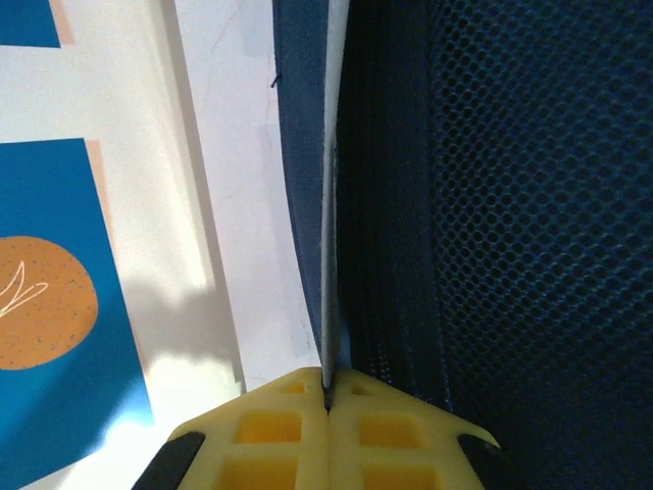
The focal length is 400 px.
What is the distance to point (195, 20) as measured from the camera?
1.509 feet

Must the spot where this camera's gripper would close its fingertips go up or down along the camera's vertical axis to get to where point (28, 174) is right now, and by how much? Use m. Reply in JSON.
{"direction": "up", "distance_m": 0.117}

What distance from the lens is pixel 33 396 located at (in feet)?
1.613

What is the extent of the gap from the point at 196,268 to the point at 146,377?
0.557ft

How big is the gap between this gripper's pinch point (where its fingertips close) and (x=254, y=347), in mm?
471

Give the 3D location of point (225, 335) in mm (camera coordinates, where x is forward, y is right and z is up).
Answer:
(646, -157, -149)

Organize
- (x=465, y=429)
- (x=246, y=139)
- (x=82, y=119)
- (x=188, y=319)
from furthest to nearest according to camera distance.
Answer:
(x=188, y=319) → (x=82, y=119) → (x=246, y=139) → (x=465, y=429)

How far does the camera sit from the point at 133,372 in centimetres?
56.1

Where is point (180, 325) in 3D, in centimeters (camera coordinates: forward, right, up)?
(59.8, -21.5, -12.3)

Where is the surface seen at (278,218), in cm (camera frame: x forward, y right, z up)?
(41.2, -4.6, 2.5)

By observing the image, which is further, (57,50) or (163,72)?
(163,72)

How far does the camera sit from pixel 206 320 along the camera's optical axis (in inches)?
24.55

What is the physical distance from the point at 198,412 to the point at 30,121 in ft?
1.524

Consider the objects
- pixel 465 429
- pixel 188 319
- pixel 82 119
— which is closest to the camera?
pixel 465 429

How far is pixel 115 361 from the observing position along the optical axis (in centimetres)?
54.7

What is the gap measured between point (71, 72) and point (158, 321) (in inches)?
13.53

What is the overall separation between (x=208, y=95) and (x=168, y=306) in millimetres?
305

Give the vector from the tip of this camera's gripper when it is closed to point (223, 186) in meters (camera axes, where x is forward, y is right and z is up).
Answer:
(0.407, -0.126, 0.106)

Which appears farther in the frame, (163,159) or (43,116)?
(163,159)

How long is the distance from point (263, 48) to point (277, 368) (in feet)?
1.180

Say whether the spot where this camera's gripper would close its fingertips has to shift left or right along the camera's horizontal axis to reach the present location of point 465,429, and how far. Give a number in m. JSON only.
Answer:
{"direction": "right", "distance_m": 0.022}

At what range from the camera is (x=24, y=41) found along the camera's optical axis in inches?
18.13

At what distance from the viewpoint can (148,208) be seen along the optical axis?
22.04 inches

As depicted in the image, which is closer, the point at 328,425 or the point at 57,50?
the point at 328,425

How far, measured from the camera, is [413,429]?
0.230 feet

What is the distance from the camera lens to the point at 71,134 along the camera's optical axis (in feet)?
1.628

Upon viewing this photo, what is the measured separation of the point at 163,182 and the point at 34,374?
0.960ft
